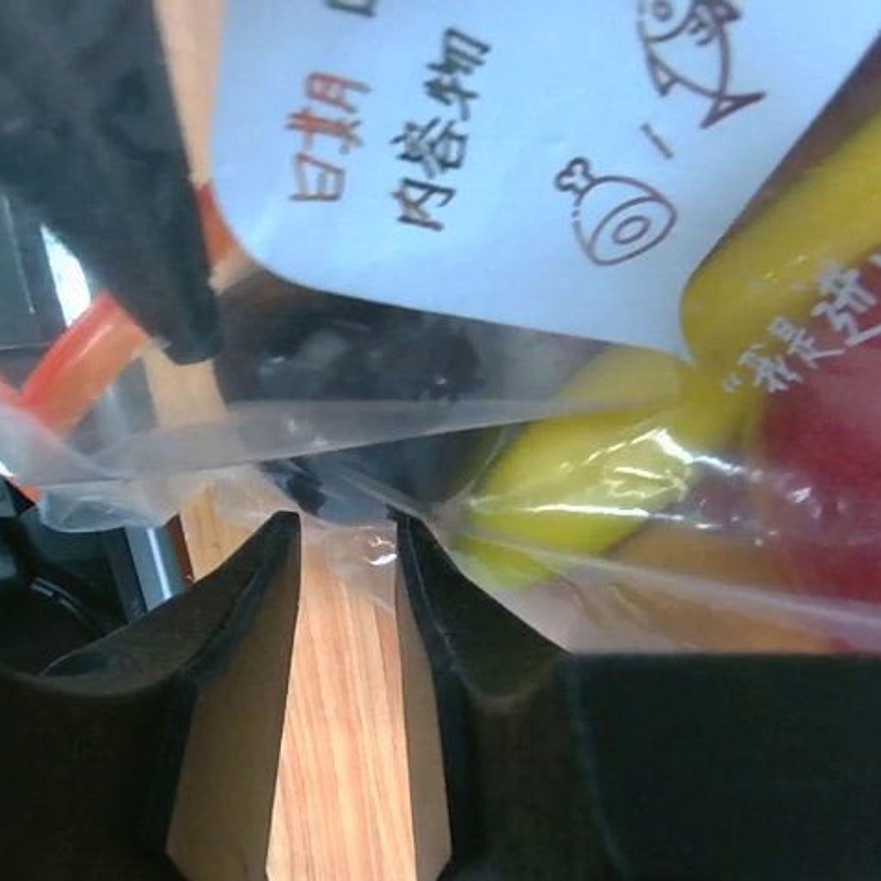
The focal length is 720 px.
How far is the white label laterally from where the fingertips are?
It comes to 1.9 centimeters right.

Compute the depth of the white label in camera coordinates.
7.8 centimeters or so.

